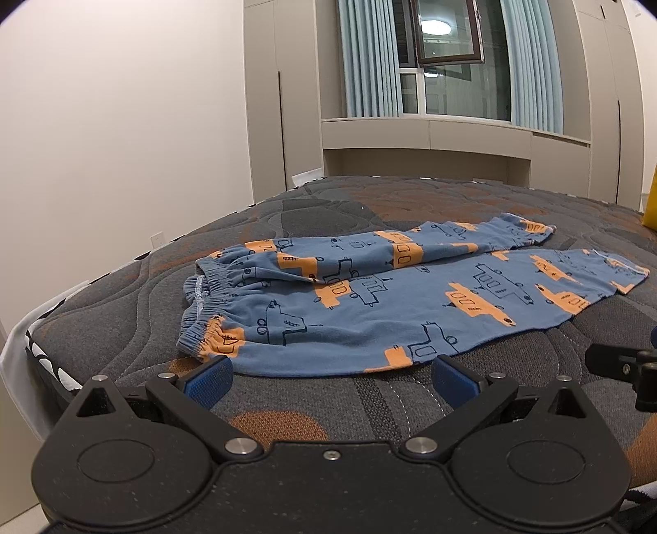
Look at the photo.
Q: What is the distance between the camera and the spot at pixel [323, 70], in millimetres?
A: It's roughly 1860 millimetres from the lens.
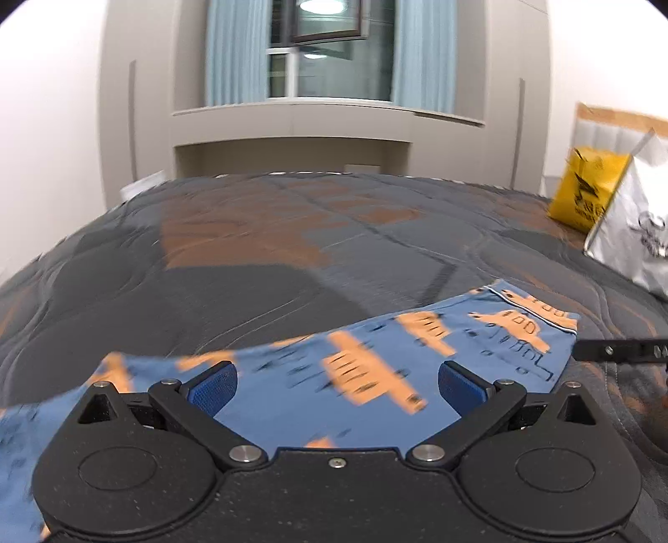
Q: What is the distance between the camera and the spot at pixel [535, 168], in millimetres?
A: It's roughly 1744 millimetres from the lens.
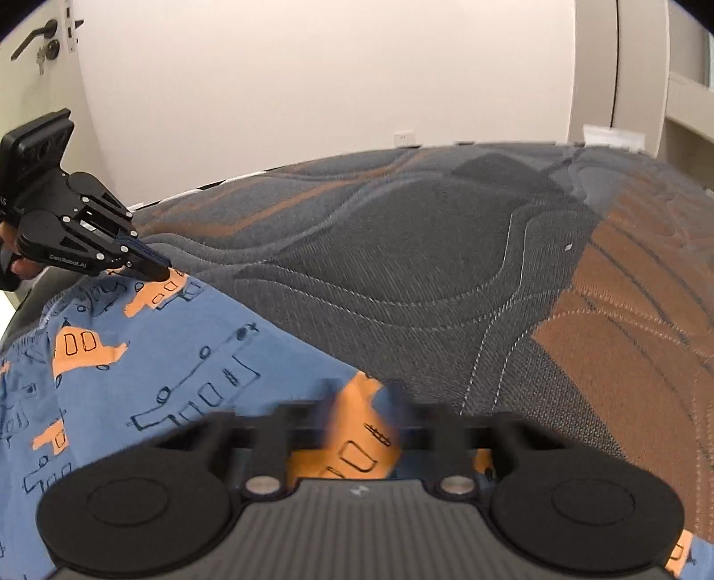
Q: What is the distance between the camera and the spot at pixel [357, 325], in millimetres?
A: It's roughly 235 millimetres from the lens.
